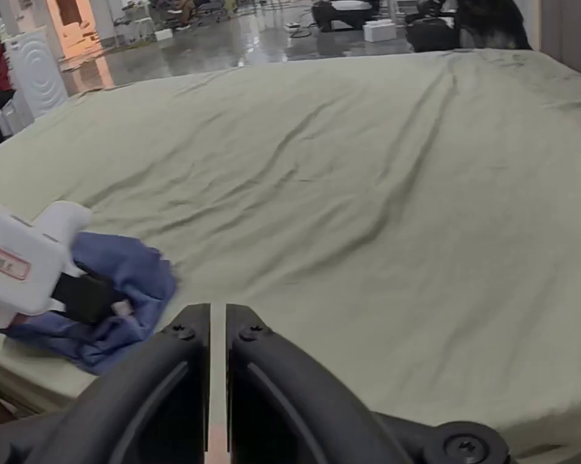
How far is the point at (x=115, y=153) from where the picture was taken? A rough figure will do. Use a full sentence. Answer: From the lens, the point at (x=115, y=153) is about 69 centimeters away.
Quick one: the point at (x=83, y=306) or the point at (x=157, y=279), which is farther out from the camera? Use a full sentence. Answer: Between the point at (x=157, y=279) and the point at (x=83, y=306), the more distant from the lens is the point at (x=157, y=279).
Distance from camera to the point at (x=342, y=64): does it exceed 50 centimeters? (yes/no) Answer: yes
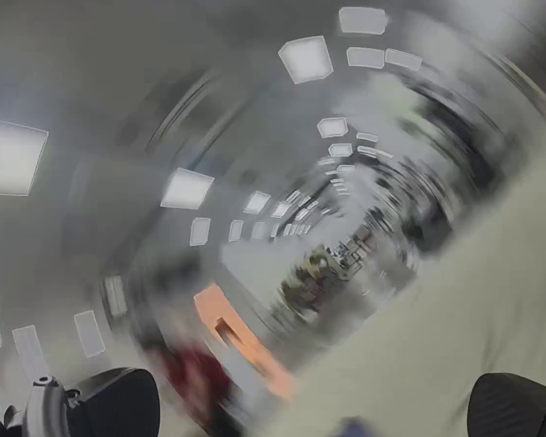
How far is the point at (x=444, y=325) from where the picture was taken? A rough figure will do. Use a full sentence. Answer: From the lens, the point at (x=444, y=325) is about 58 centimeters away.
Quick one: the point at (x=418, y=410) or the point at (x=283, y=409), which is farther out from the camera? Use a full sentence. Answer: Between the point at (x=283, y=409) and the point at (x=418, y=410), the more distant from the lens is the point at (x=283, y=409).
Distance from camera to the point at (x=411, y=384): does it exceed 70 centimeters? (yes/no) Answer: no
